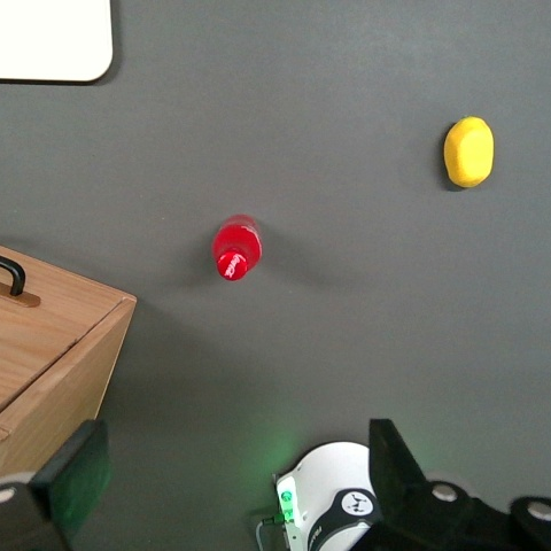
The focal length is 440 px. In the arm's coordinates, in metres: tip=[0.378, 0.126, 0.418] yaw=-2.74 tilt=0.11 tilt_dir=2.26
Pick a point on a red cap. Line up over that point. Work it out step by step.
Red cap: pixel (233, 269)
Where the gripper would land: (242, 272)
Error right in the picture ≈ -0.008 m
Error up in the picture ≈ 0.004 m
Picture right, in the arm's axes = (cos(yaw), sin(yaw)) = (cos(-2.74), sin(-2.74)) = (-0.920, -0.391)
Picture up, in the arm's axes = (-sin(yaw), cos(yaw)) = (0.391, -0.920)
Move = error right × picture right + error up × picture up = -0.008 × (-0.920, -0.391) + 0.004 × (0.391, -0.920) = (0.009, -0.001) m
New position = tip + move = (0.378, 0.126) + (0.009, -0.001) = (0.387, 0.125) m
Length of the move = √(0.009² + (-0.001)²) = 0.009 m
Already lined up (within 0.02 m)? 0.009 < 0.02, so yes
